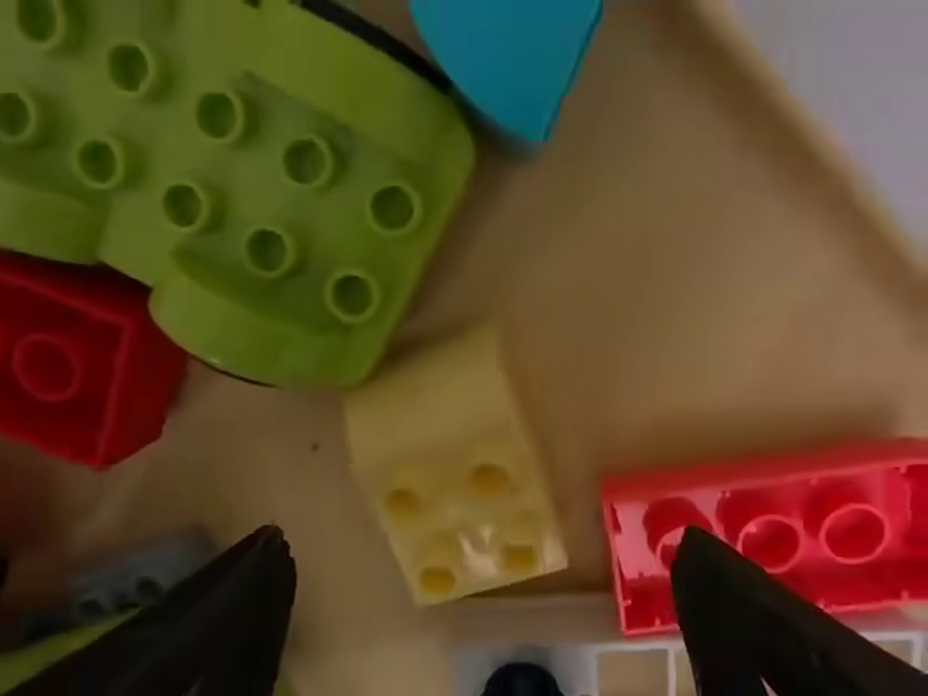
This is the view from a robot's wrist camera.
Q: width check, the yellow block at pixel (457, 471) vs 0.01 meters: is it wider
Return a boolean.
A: True
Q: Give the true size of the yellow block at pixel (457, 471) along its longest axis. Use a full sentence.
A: The longest measurement of the yellow block at pixel (457, 471) is around 0.051 meters.
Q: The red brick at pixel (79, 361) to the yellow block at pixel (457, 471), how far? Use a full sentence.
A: A string stretched from the red brick to the yellow block at pixel (457, 471) would measure 0.072 meters.
